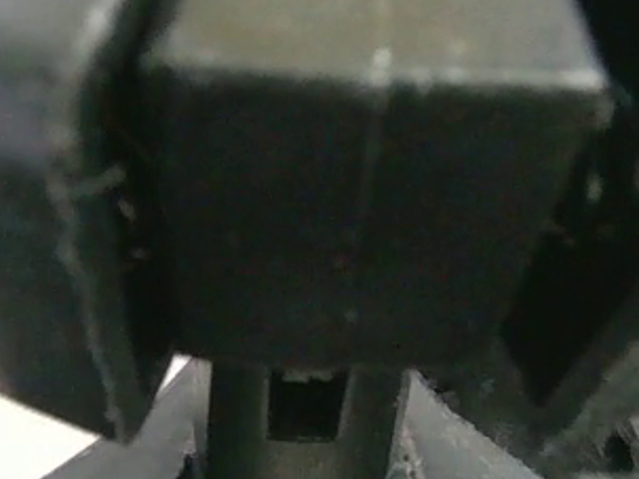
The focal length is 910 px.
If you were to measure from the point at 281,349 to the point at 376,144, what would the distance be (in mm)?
19

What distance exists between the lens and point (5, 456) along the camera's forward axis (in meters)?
0.33

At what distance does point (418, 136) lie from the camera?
40 mm

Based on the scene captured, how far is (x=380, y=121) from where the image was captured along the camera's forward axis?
0.129ft

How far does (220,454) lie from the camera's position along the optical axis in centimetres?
9.5

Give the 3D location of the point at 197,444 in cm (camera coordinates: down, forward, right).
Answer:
(2.2, 10.0, -1.3)

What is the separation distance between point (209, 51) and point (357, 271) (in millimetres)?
16

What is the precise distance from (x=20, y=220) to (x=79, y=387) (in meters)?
0.02

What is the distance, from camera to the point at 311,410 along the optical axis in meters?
0.09

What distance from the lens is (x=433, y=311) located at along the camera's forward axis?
0.170ft

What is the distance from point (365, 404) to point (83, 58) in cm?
5.8

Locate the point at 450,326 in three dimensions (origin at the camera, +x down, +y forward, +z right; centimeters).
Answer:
(0.5, 5.3, 0.8)

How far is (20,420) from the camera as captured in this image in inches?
13.23

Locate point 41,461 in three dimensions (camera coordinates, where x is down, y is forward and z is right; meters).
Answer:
(0.080, 0.329, -0.101)

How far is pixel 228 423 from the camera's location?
0.09m

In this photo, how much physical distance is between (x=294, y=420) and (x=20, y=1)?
59mm

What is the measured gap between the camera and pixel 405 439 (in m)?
0.10
